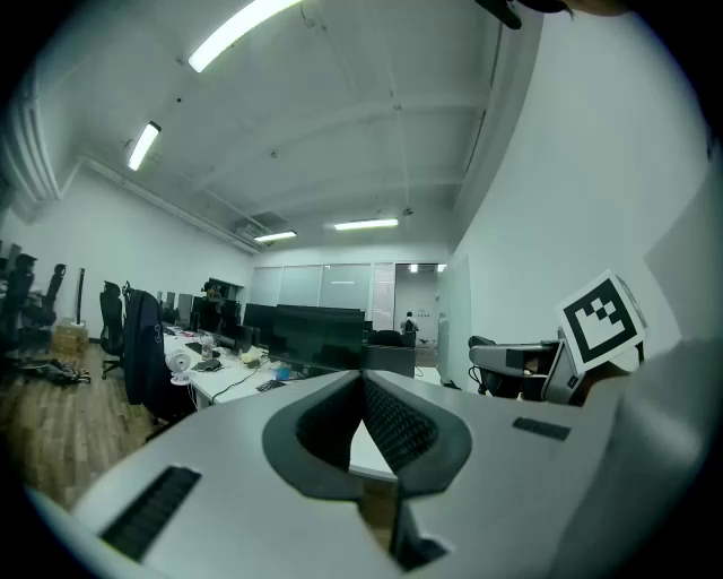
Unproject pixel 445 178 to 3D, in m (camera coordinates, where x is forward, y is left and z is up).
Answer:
(2.858, -1.655, 2.206)

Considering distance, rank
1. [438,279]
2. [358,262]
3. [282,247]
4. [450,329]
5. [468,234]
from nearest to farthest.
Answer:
1. [468,234]
2. [450,329]
3. [438,279]
4. [358,262]
5. [282,247]

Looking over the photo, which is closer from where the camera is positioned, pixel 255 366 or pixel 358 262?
pixel 255 366

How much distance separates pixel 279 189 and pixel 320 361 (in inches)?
164.34

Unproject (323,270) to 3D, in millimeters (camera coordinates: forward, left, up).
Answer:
(4520, 1046, 484)

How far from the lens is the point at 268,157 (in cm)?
255.7

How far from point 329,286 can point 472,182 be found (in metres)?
4.068

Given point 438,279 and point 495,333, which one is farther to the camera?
point 438,279

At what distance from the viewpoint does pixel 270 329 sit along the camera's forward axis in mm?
1647

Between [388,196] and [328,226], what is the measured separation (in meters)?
1.919

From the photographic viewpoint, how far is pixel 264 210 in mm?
3932

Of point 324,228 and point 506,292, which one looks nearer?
point 506,292

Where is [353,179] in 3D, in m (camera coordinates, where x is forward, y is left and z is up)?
(3.271, 0.201, 2.335)

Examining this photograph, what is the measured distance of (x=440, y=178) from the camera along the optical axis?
113.52 inches

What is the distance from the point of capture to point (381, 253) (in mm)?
4198

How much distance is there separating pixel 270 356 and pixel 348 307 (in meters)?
3.067

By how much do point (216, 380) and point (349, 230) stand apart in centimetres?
439.0

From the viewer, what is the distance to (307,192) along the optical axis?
3535mm

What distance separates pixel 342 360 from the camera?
98.5 cm

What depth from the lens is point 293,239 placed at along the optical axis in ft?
16.382

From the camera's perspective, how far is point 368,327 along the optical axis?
3.064 metres

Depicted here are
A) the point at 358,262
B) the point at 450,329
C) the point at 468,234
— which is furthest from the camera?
the point at 358,262

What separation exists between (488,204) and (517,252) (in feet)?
2.929
